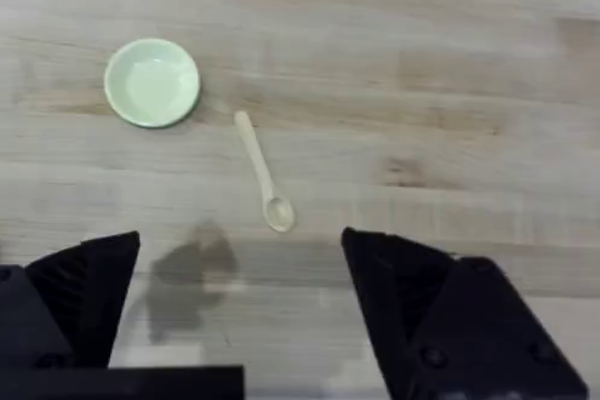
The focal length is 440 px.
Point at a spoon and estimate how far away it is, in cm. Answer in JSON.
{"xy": [263, 172], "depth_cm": 37.6}
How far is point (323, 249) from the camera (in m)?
0.376
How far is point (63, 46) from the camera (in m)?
0.385
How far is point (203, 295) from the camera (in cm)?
36.0
